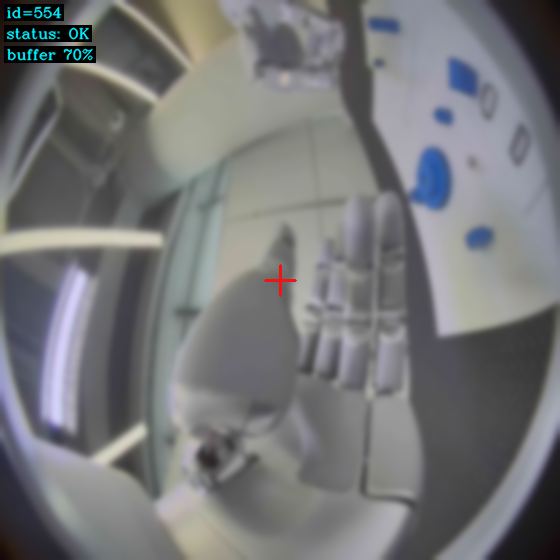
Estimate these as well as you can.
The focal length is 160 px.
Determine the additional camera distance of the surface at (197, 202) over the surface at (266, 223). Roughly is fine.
~0.8 meters
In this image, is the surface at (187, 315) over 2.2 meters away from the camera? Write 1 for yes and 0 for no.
0
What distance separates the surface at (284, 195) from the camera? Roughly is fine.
~1.2 meters
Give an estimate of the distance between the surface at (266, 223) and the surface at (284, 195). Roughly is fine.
~0.2 meters
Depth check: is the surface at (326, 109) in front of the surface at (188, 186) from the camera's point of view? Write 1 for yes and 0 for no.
1
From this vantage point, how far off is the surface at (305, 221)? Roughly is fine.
~1.1 meters
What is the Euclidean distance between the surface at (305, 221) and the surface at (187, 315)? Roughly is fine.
~1.6 meters
